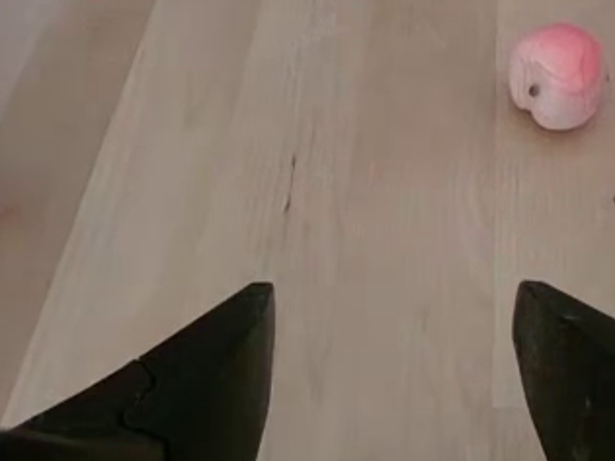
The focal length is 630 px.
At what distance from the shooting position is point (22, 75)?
258 millimetres

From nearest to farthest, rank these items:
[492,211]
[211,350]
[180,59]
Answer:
[211,350], [492,211], [180,59]

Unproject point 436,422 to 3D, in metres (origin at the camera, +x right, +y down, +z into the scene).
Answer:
(0.034, 0.050, 0.166)

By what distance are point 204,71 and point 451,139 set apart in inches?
3.88

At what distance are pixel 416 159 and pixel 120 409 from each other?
0.505ft

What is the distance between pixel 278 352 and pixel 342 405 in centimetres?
2.4

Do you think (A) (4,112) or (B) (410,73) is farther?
(A) (4,112)

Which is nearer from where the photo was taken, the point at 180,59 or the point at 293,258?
the point at 293,258

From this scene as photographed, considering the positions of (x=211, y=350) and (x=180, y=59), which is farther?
(x=180, y=59)

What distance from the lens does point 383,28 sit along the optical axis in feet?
0.769

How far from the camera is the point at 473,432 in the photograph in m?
0.163

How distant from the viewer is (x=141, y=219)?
21.4 cm

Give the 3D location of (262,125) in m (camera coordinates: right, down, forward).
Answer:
(-0.015, -0.037, 0.223)

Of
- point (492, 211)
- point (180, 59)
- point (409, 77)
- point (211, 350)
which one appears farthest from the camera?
point (180, 59)

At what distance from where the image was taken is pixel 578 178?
7.50 inches

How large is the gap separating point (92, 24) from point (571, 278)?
0.211 meters

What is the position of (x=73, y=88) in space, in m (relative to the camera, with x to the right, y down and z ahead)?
(-0.091, -0.055, 0.249)

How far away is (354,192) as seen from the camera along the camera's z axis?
203 millimetres

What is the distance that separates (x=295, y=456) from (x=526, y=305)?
3.66 inches

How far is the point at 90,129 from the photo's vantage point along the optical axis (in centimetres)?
23.7

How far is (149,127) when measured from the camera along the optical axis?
0.762 feet

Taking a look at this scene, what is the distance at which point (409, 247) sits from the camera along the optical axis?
0.191 metres

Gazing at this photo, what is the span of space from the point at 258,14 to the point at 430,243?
12.2 centimetres
